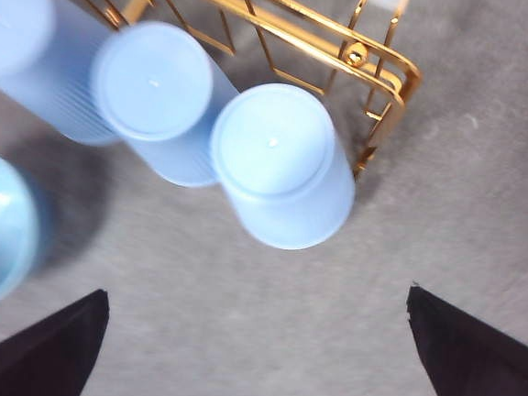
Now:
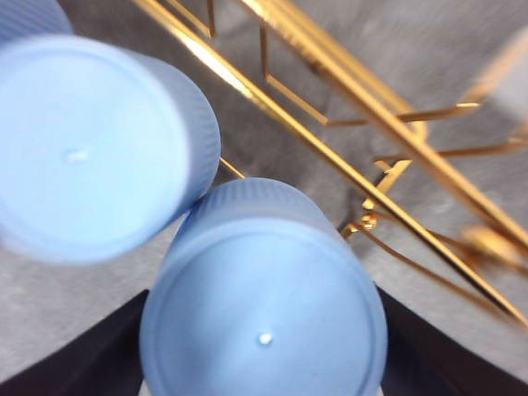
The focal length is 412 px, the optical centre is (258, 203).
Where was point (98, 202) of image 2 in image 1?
[167, 104]
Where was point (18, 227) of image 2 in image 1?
[130, 126]
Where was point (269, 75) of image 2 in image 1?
[276, 69]
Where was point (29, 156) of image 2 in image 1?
[131, 87]
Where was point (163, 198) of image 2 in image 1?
[200, 95]
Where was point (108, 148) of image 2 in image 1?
[168, 74]
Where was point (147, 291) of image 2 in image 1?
on the gripper
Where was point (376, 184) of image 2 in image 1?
[373, 129]
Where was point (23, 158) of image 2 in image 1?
[128, 89]
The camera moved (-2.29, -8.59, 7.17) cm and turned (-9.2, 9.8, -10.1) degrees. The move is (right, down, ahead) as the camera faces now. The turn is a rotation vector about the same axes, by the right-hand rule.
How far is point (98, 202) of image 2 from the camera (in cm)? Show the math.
Same point in image 1: (167, 104)
Lens distortion: small
Corrected for the turn = (167, 104) rotated by (9.2, -9.8, 10.1) degrees = (109, 0)
Shift in y = 0 - 202 = -202 px
Pixels from centre = 0 - 203 = -203 px
Depth = (focal length * move down - pixels from centre * move ahead) / shift = (412 * (-8.59) - (-203) * 7.17) / (-202) = (-3539.08 - (-1455.51)) / (-202) = -2083.57 / (-202) = 10.3 cm
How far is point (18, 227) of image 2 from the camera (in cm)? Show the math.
Same point in image 1: (130, 126)
Lens distortion: small
Corrected for the turn = (130, 126) rotated by (9.2, -9.8, 10.1) degrees = (63, 16)
Shift in y = 16 - 227 = -211 px
Pixels from centre = 16 - 203 = -187 px
Depth = (focal length * move down - pixels from centre * move ahead) / shift = (412 * (-8.59) - (-187) * 7.17) / (-211) = (-3539.08 - (-1340.79)) / (-211) = -2198.29 / (-211) = 10.4 cm
